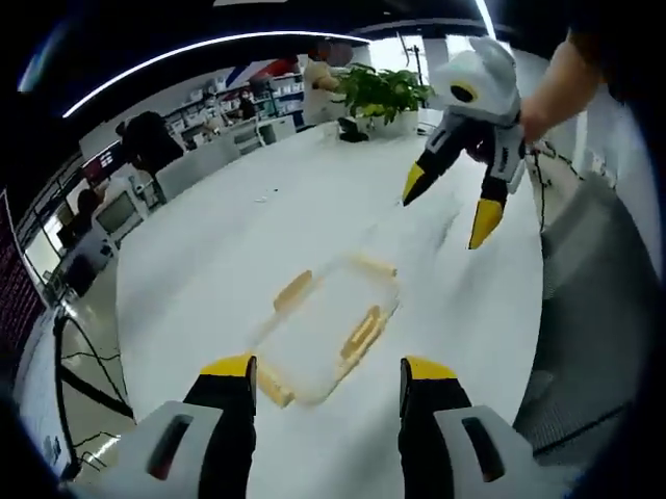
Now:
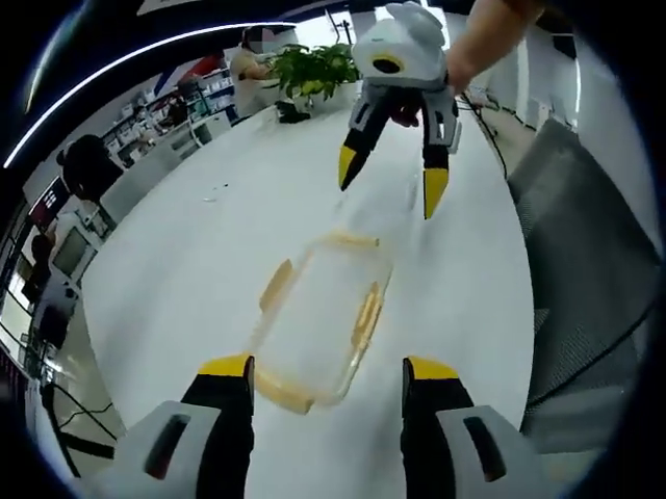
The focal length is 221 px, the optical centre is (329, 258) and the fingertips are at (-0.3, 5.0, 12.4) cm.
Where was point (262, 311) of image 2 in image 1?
[275, 310]
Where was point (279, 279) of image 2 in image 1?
[296, 285]
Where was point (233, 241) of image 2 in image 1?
[270, 243]
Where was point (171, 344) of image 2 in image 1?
[187, 323]
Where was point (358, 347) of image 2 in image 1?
[347, 361]
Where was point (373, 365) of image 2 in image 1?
[358, 380]
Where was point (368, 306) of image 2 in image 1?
[366, 327]
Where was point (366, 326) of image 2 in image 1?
[360, 345]
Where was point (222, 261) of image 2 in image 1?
[254, 259]
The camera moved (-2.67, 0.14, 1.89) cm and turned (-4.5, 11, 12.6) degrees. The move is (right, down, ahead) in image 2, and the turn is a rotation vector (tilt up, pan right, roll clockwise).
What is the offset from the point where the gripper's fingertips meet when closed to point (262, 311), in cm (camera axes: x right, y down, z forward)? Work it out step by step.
Match in image 1: (275, 310)
Lens distortion: too large to triangulate
Depth by eye ~ 21.0 cm
Right of the camera ~ -6.7 cm
Down from the camera ~ 5.3 cm
From the fingertips = (right, down, depth) - fingertips = (-6.7, 5.3, 21.0) - (-0.3, 5.0, 12.4) = (-6.4, 0.3, 8.6) cm
If I closed now, would that point be between the fingertips? no
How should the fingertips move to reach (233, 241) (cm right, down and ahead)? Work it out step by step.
Match in image 1: (270, 243)
Lens distortion: too large to triangulate
Depth by eye ~ 31.9 cm
Right of the camera ~ -14.8 cm
Down from the camera ~ -2.6 cm
From the fingertips = (right, down, depth) - fingertips = (-14.8, -2.6, 31.9) - (-0.3, 5.0, 12.4) = (-14.5, -7.6, 19.5) cm
If I closed now, would that point be between the fingertips? no
